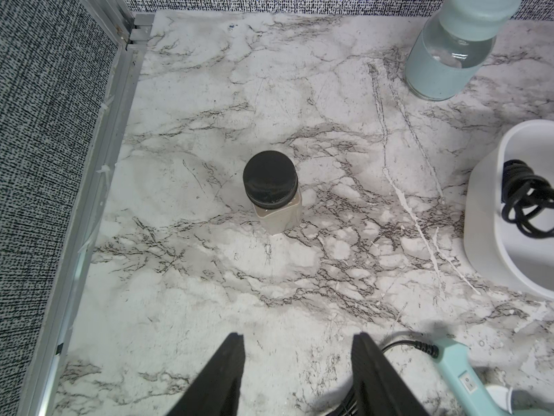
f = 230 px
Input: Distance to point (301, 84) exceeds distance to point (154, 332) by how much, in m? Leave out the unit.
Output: 0.064
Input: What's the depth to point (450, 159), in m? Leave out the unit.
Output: 0.276
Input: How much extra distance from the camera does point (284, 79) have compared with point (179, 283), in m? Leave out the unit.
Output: 0.057
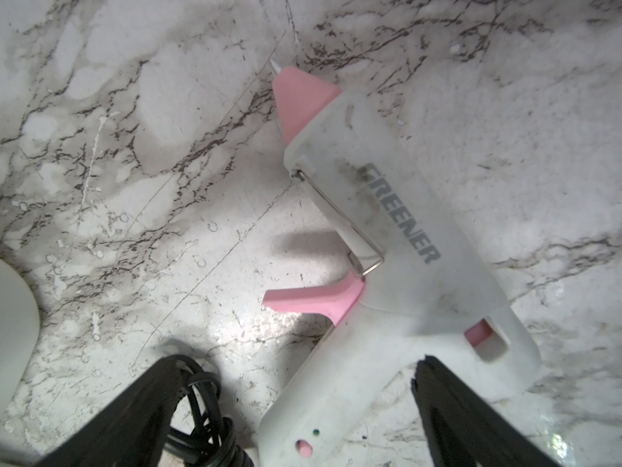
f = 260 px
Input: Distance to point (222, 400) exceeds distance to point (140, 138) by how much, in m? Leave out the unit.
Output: 0.038
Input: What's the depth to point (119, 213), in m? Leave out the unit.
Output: 0.147
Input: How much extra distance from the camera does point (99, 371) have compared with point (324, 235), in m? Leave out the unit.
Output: 0.028
